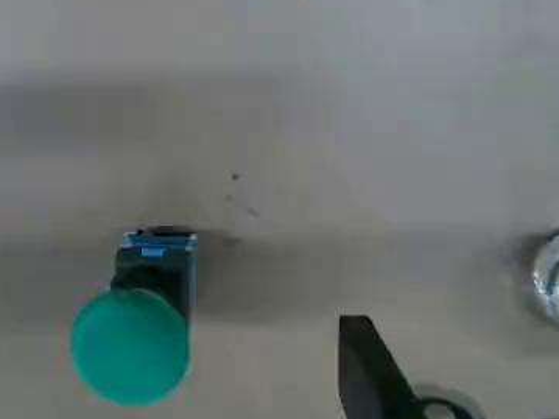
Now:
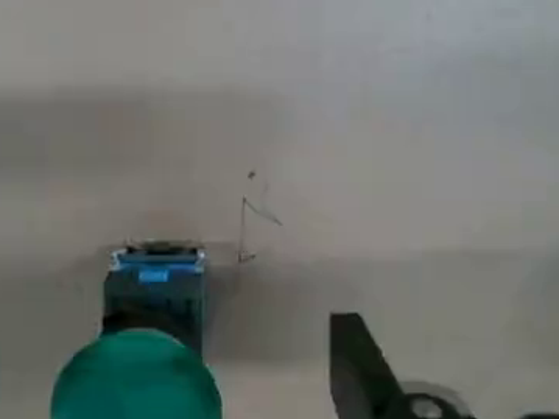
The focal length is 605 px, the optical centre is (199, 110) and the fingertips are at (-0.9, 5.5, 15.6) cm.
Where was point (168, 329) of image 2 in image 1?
[157, 290]
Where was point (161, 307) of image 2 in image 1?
[154, 275]
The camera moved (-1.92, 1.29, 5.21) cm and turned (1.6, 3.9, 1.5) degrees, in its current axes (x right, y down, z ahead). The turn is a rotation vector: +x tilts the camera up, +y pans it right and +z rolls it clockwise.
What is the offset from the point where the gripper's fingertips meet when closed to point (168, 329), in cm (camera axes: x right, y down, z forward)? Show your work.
In image 1: (157, 290)
Lens distortion: small
Corrected for the turn = (157, 290) rotated by (-1.6, -3.9, -1.5) degrees = (120, 311)
Disparity in x = 120 - 168 = -48 px
Pixels from centre = 120 - 199 = -79 px
Depth = (focal length · move right - pixels from centre · move ahead) / disparity = (605 · (-1.92) - (-79) · 5.21) / (-48) = (-1161.6 - (-411.59)) / (-48) = -750.01 / (-48) = 15.6 cm
Right of the camera = (x - centre x) · depth / focal length = (168 - 199) · 15.6 / 605 = -0.8 cm
Down from the camera = (y - centre y) · depth / focal length = (329 - 110) · 15.6 / 605 = 5.6 cm
Offset = (right, down, depth) - fingertips = (-0.8, 5.6, 15.6) - (-0.9, 5.5, 15.6) = (0.1, 0.1, 0.0) cm
Between the fingers? yes
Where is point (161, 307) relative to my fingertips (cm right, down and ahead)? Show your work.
In image 1: (154, 275)
Lens distortion: small
Corrected for the turn = (154, 275) rotated by (-1.6, -3.9, -1.5) degrees = (116, 296)
Disparity in x = 116 - 161 = -45 px
Pixels from centre = 116 - 199 = -83 px
Depth = (focal length · move right - pixels from centre · move ahead) / disparity = (605 · (-1.92) - (-83) · 5.21) / (-45) = (-1161.6 - (-432.43)) / (-45) = -729.17 / (-45) = 16.2 cm
Right of the camera = (x - centre x) · depth / focal length = (161 - 199) · 16.2 / 605 = -1.0 cm
Down from the camera = (y - centre y) · depth / focal length = (307 - 110) · 16.2 / 605 = 5.3 cm
Offset = (right, down, depth) - fingertips = (-1.0, 5.3, 16.2) - (-0.9, 5.5, 15.6) = (-0.1, -0.2, 0.6) cm
Between the fingers? maybe
